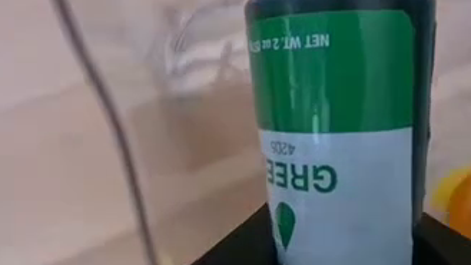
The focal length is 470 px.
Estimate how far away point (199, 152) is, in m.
0.187
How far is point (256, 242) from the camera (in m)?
0.082
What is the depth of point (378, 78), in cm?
7.2
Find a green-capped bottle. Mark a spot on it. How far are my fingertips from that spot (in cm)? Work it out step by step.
Where the fingertips would meet: pixel (336, 223), depth ≈ 11.0 cm
Green-capped bottle: pixel (338, 36), depth ≈ 7.1 cm
Ahead = object depth − fingertip depth = 7.1 − 11.0 = -3.9 cm
Right of the fingertips ≈ -0.3 cm
Down from the fingertips ≈ -3.5 cm
Distance = √(ahead² + right² + down²) = √((-3.9)² + (-0.3)² + (-3.5)²) = 5.2 cm
